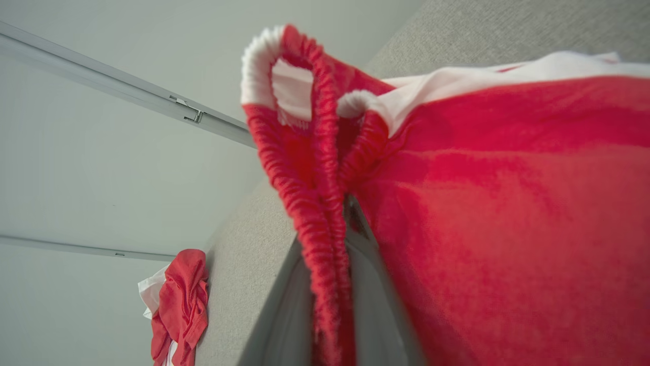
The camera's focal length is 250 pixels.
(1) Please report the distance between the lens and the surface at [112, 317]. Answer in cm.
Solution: around 117.8 centimetres
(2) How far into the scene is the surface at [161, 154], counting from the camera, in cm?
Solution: around 66.7 centimetres
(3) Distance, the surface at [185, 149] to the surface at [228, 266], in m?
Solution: around 0.432 metres
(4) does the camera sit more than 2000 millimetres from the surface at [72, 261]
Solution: no
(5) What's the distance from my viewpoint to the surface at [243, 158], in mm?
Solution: around 732 millimetres
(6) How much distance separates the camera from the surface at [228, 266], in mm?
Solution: around 368 millimetres
